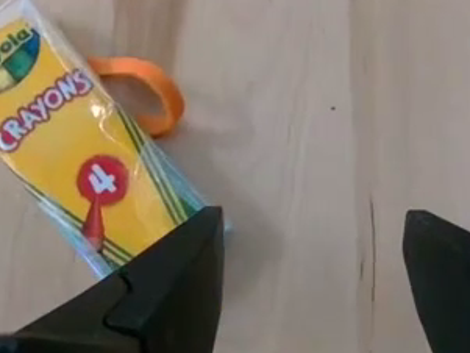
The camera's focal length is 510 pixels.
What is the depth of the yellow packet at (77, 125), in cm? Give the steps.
Actual size: about 3.4 cm
Edges: (17, 175), (110, 98)
Size in the image = sqrt((110 - 17)^2 + (175 - 98)^2) = 121 px
Depth = focal length * actual size / size in the image = 510 * 3.4 / 121 = 14.3 cm
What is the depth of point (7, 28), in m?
0.153
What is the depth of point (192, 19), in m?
0.175
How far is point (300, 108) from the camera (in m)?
0.172
